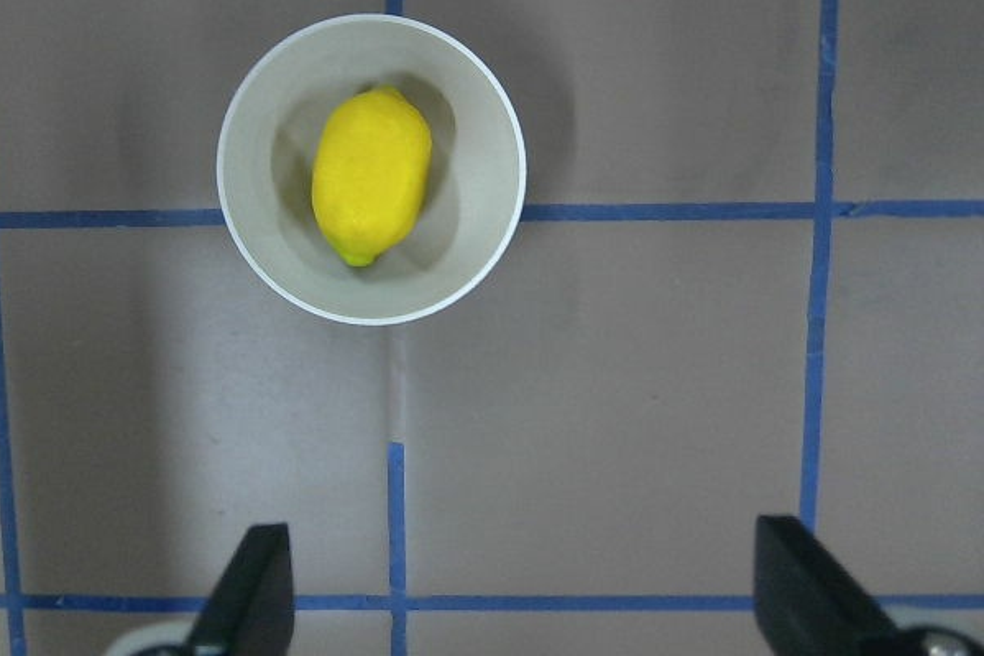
To center the gripper on the bowl at column 339, row 56, go left or right?
Left.

How far left or right of the fingertips is the lemon at column 377, row 142, in centimeters?
Left 5.5 cm.

Along the gripper's forward direction, how far do the fingertips have left to the bowl at column 339, row 56, in centimeters?
24.8 cm.

what's the forward distance to the lemon at column 377, row 142 from the fingertips along the tool axis
Measure in centimeters.
23.4 cm.

Does pointing the jaws straight at the lemon at column 377, row 142 require an upward or a downward shift in the gripper camera image?
Up.

